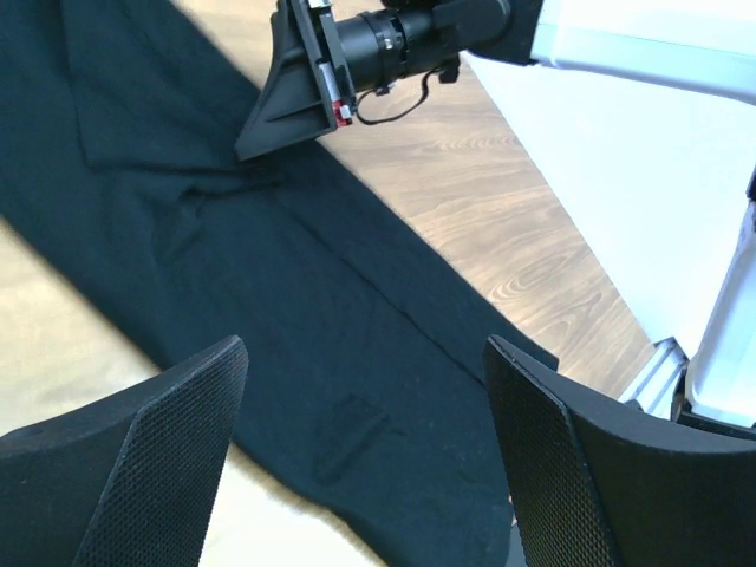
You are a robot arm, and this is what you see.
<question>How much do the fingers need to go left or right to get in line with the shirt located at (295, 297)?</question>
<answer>6.4 cm to the left</answer>
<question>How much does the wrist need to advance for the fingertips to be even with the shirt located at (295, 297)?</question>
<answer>approx. 15.5 cm</answer>
